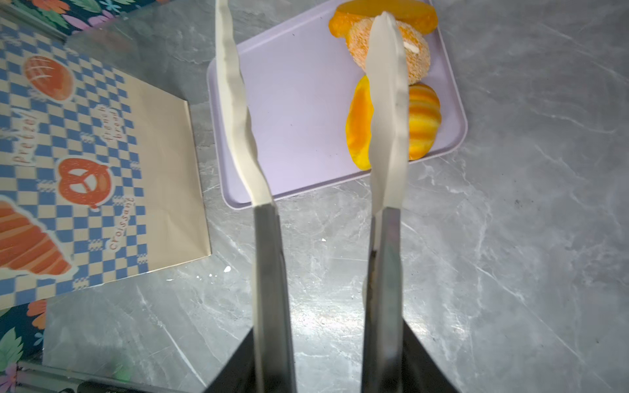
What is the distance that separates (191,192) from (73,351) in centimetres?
42.4

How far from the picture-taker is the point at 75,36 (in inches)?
21.54

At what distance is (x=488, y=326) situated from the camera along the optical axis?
0.267 meters

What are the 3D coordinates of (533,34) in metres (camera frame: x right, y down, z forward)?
(0.260, -0.186, 0.280)

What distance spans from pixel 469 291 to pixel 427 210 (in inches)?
4.15

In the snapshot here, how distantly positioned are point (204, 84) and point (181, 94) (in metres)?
0.056

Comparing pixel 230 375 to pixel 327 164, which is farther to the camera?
pixel 327 164

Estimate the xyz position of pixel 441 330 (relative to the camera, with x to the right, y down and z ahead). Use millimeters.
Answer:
(142, 167, 280)

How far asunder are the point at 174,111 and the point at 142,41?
9.08 inches

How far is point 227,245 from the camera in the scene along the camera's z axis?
374mm

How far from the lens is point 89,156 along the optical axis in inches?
9.91

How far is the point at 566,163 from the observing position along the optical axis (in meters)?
0.260

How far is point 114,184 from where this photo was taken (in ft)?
0.871

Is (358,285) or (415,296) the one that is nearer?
(415,296)

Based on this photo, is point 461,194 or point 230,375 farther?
point 461,194

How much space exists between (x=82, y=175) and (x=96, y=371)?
435 millimetres

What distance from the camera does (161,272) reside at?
0.407 metres

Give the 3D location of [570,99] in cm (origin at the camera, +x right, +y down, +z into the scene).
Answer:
(29.0, -10.2, 26.4)

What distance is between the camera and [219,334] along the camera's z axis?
36.5cm

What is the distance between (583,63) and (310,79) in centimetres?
34.8

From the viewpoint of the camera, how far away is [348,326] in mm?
311
